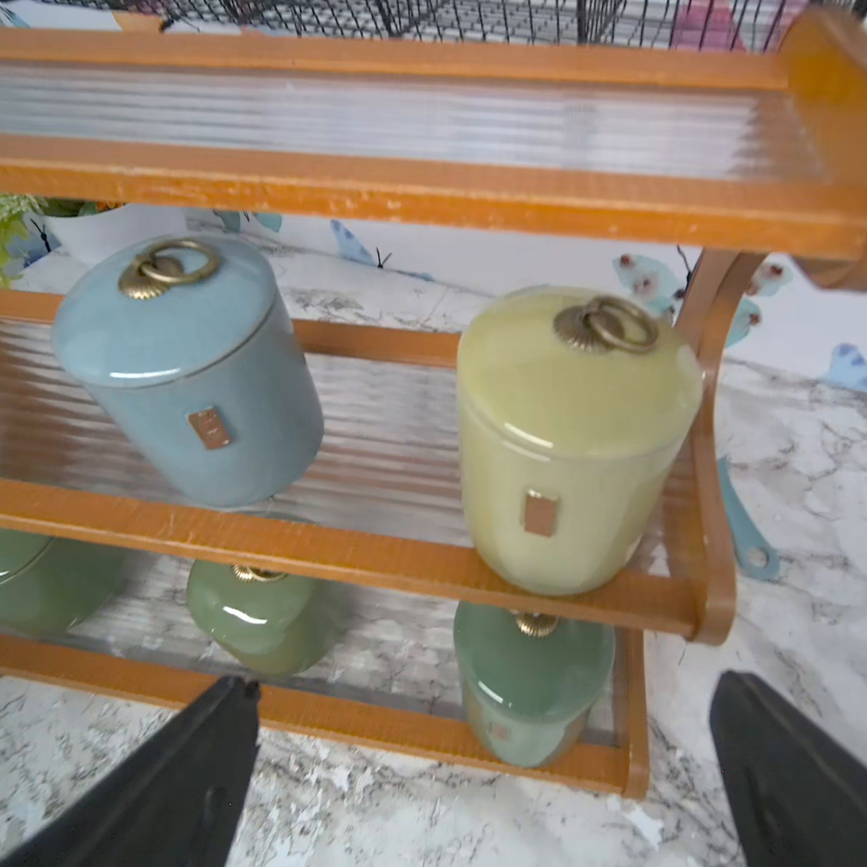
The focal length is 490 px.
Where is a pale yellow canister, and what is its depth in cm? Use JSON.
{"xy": [578, 377], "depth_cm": 14.5}
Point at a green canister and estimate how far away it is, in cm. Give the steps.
Location: (535, 660)
Opposite edges: (460, 679), (595, 700)
Apparent size = sqrt((595 - 460)^2 + (700 - 679)^2) = 137 px
True size: about 6.2 cm
Distance = focal length * true size / apparent size = 490 * 6.2 / 137 = 22.2 cm
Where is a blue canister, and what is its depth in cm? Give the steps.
Location: (173, 335)
Opposite edges: (128, 436), (278, 294)
Apparent size = sqrt((278 - 128)^2 + (436 - 294)^2) = 207 px
True size: about 7.6 cm
Distance = focal length * true size / apparent size = 490 * 7.6 / 207 = 18.0 cm
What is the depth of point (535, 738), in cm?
23.0
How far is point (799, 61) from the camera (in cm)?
15.4
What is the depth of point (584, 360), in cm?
14.7
